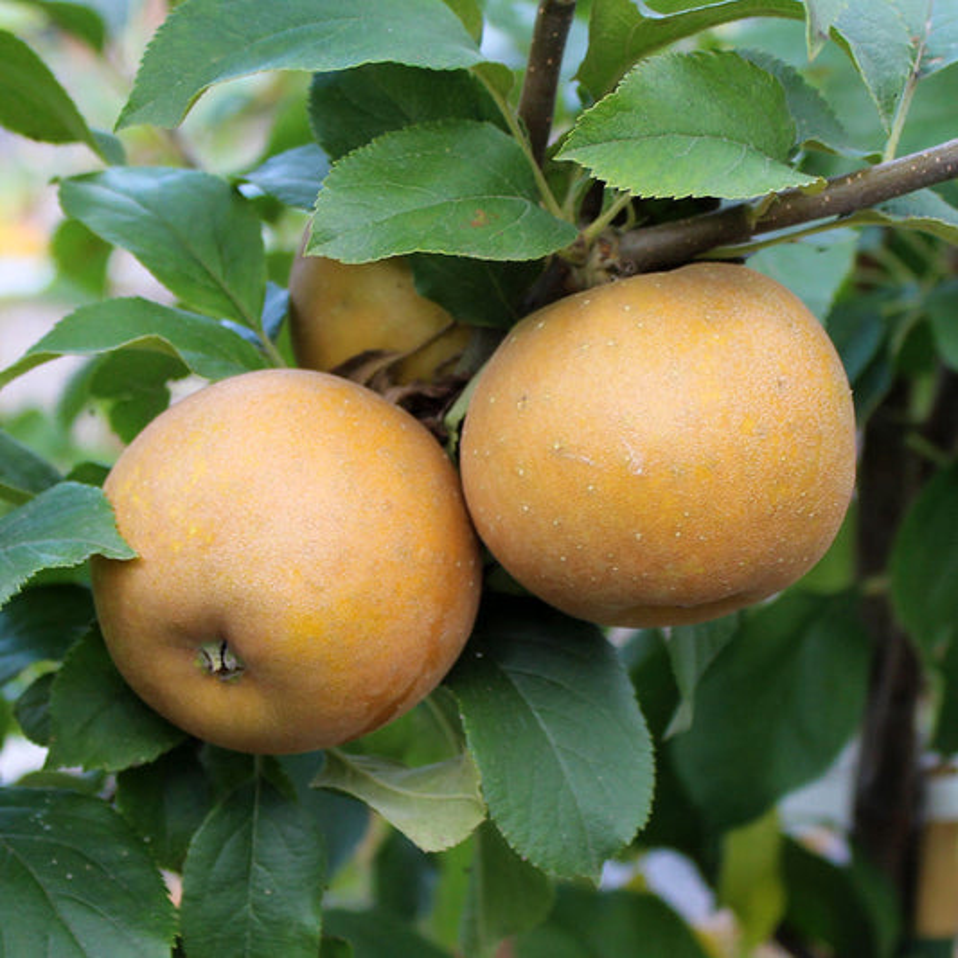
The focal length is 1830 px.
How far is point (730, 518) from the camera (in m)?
0.33
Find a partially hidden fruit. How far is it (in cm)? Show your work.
Pixel: (662, 448)
Endpoints: (471, 509), (845, 387)
Span in pixels = √((845 - 471)² + (509 - 387)²) = 393 px
Actual span ≈ 7.2 cm
Distance from the camera = focal length · actual span / span in pixels = 1830 · 7.2 / 393 = 33.5 cm
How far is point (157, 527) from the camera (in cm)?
33.9
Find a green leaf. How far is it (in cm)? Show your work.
Pixel: (554, 737)
Endpoints: (507, 601), (597, 874)
Span in pixels = √((597 - 507)² + (874 - 601)²) = 287 px
Actual span ≈ 5.8 cm
Distance from the camera = focal length · actual span / span in pixels = 1830 · 5.8 / 287 = 37.0 cm
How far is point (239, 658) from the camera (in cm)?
34.2
